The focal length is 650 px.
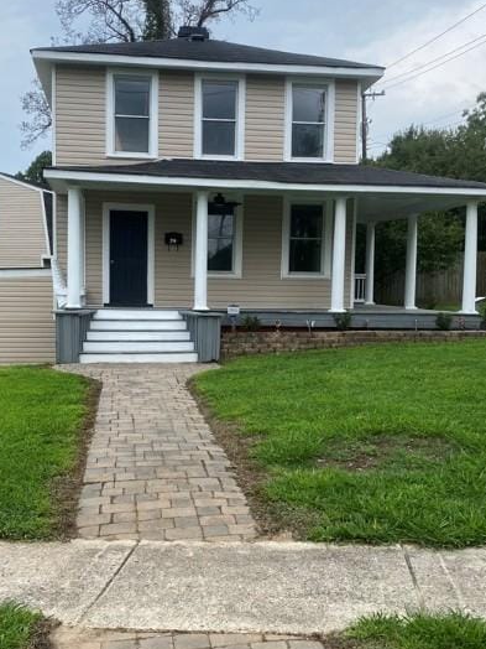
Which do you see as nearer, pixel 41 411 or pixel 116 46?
pixel 41 411

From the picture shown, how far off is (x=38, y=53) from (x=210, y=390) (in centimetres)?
893

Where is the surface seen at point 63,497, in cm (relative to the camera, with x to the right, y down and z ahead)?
(-120, 115, 426)

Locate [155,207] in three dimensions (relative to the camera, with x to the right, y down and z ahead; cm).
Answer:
(-184, -244, 1367)

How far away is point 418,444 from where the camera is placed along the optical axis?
530cm

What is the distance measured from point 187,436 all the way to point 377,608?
10.8 ft

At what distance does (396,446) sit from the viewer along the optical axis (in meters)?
5.24

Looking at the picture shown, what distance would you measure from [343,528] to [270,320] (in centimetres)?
916

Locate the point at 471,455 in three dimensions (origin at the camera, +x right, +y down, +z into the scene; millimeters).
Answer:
(1705, 977, 4949)

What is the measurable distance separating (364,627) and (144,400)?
528 cm

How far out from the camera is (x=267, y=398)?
23.9 feet

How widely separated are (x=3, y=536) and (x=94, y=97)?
11830mm

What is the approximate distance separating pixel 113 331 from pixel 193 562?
855cm

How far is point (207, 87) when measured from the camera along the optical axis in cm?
1418

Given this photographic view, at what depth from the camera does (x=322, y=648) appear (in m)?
2.53

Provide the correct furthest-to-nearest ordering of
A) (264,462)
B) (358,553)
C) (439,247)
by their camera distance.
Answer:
1. (439,247)
2. (264,462)
3. (358,553)

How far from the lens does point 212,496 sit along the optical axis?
4353mm

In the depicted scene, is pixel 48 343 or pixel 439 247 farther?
pixel 439 247

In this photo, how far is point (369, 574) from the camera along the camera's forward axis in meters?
3.21

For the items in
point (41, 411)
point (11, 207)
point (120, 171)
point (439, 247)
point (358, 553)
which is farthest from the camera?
point (11, 207)

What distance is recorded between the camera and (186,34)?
654 inches

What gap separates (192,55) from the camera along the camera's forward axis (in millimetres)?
14080

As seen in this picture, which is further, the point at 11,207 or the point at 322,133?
the point at 11,207
